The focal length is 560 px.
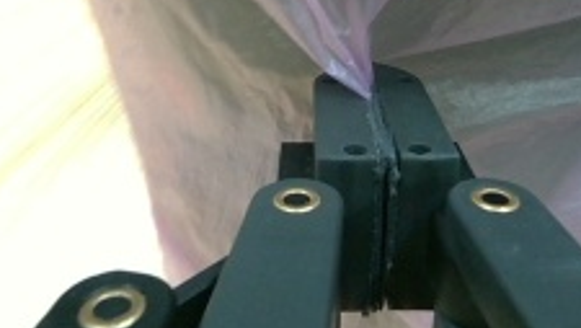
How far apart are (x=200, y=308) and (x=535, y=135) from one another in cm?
10.1

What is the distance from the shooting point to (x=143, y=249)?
25.2 cm

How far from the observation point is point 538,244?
0.214 ft

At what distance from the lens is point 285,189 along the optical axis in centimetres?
7.9

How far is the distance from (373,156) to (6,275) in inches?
8.24

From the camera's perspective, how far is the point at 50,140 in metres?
0.292

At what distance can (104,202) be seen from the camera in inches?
10.53

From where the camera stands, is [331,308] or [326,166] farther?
[326,166]

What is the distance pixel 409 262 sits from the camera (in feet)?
0.291

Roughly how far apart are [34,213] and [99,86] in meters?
0.088

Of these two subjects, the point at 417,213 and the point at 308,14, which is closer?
the point at 417,213

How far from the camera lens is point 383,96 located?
0.103m

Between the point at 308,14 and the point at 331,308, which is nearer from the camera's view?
the point at 331,308

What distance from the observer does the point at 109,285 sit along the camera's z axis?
0.065 metres

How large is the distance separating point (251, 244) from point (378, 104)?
0.147 ft

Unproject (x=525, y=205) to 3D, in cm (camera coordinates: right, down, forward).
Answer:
(3.1, 0.5, 7.3)

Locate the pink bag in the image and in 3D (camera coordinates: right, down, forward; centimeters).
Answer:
[352,40], at (1.3, -2.5, 11.2)

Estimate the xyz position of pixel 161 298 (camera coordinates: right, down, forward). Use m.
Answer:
(-0.014, 0.014, 0.063)
